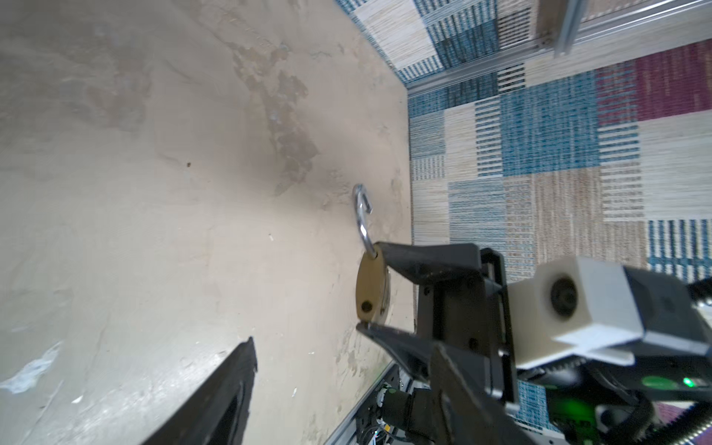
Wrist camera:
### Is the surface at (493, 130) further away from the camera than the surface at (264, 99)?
yes

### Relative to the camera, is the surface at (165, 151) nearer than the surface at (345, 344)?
yes

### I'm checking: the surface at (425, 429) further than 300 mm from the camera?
yes

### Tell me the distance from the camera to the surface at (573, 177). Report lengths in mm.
603 mm

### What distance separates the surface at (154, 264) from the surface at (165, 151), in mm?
94 mm

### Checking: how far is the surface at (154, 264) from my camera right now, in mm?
215 mm

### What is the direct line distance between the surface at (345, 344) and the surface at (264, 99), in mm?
395 mm

